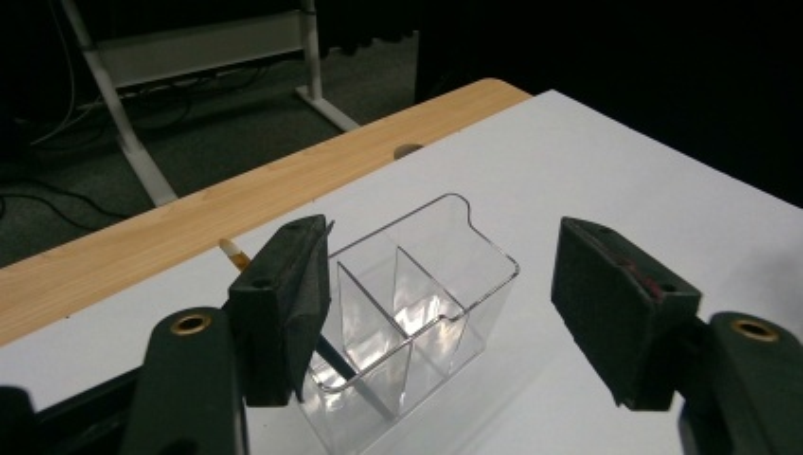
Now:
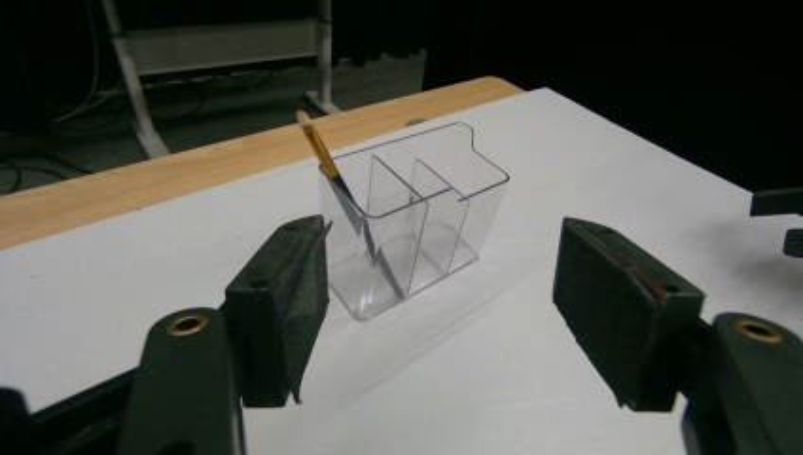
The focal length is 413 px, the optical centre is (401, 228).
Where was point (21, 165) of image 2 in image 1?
[4, 193]
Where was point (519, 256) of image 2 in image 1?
[538, 336]
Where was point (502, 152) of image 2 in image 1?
[508, 183]
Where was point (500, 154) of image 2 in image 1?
[506, 186]
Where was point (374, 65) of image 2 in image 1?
[365, 52]
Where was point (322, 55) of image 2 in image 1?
[309, 49]
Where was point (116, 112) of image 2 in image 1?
[100, 127]
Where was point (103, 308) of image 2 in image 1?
out of view
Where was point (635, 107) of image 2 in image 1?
[654, 98]
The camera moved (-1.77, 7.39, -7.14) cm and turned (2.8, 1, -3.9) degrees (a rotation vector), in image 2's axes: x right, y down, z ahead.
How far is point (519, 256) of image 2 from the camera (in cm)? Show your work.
Same point in image 1: (538, 336)
Lens distortion: small
Without the rotation = (538, 336) rotated by (-2.8, -1, 3.9) degrees = (524, 366)
Shift in y = 366 - 256 = 110 px
Pixels from centre = 366 - 228 = 138 px
Depth = (focal length * move down - pixels from centre * move ahead) / shift = (413 * 7.39 - 138 * (-7.14)) / 110 = (3052.07 - (-985.32)) / 110 = 4037.39 / 110 = 36.7 cm
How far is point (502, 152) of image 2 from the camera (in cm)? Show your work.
Same point in image 1: (508, 183)
Lens distortion: small
Without the rotation = (508, 183) rotated by (-2.8, -1, 3.9) degrees = (502, 211)
Shift in y = 211 - 152 = 59 px
Pixels from centre = 211 - 228 = -17 px
Depth = (focal length * move down - pixels from centre * move ahead) / shift = (413 * 7.39 - (-17) * (-7.14)) / 59 = (3052.07 - 121.38) / 59 = 2930.69 / 59 = 49.7 cm
